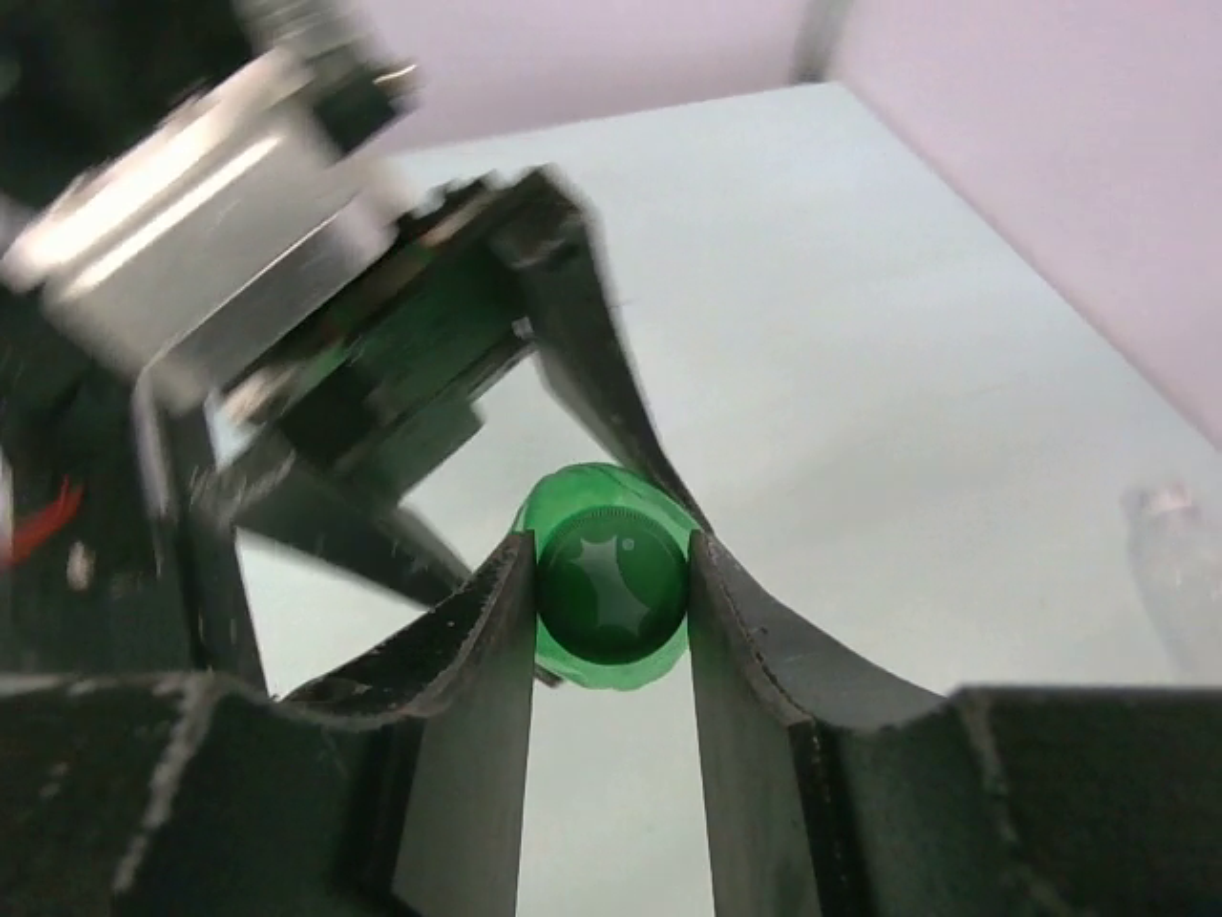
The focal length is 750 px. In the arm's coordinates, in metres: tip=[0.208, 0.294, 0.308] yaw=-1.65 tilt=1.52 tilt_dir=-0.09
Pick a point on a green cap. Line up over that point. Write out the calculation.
Green cap: pixel (611, 583)
Going straight down, the gripper lands at: (573, 826)
Error right in the image ≈ -0.001 m
Error up in the image ≈ -0.013 m (measured in the arm's xy plane; from this camera angle, the point appears above the landing spot)
Image right, in the arm's axes = (cos(yaw), sin(yaw)) = (cos(-1.65), sin(-1.65)) = (-0.079, -0.997)
Image up, in the arm's axes = (-sin(yaw), cos(yaw)) = (0.997, -0.079)
Move = error right × image right + error up × image up = -0.001 × (-0.079, -0.997) + (-0.013) × (0.997, -0.079) = (-0.013, 0.002) m
Target = tip + move = (0.208, 0.294) + (-0.013, 0.002) = (0.195, 0.296) m
Length of the move = √((-0.013)² + 0.002²) = 0.013 m
Lined up before moving (within 0.02 m)? 0.013 < 0.02, so yes
